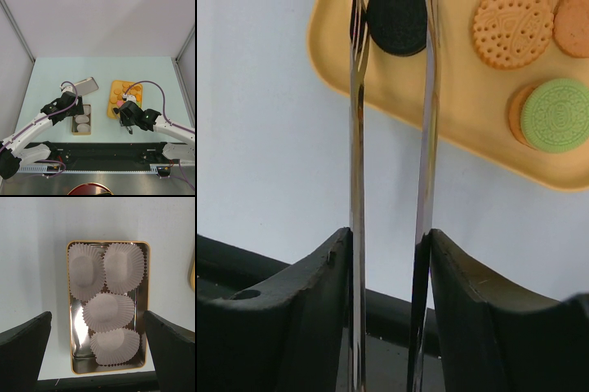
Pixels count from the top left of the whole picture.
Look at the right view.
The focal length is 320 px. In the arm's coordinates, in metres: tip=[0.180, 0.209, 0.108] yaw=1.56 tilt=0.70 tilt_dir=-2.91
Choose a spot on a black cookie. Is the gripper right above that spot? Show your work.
Black cookie: at (397, 26)
Going straight down, the gripper lands at: (416, 196)
Error right in the image ~ -0.008 m
Error up in the image ~ 0.109 m
Image right, in the arm's axes = (cos(yaw), sin(yaw)) = (cos(1.56), sin(1.56)) = (0.011, 1.000)
Image up, in the arm's axes = (-sin(yaw), cos(yaw)) = (-1.000, 0.011)
Move = error right * image right + error up * image up = -0.008 * (0.011, 1.000) + 0.109 * (-1.000, 0.011) = (-0.109, -0.007) m
Goal = tip + move = (0.180, 0.209) + (-0.109, -0.007) = (0.071, 0.202) m
Length of the move = sqrt((-0.109)**2 + (-0.007)**2) = 0.109 m
Lined up (within 0.02 m)? 0.109 >= 0.02, so no
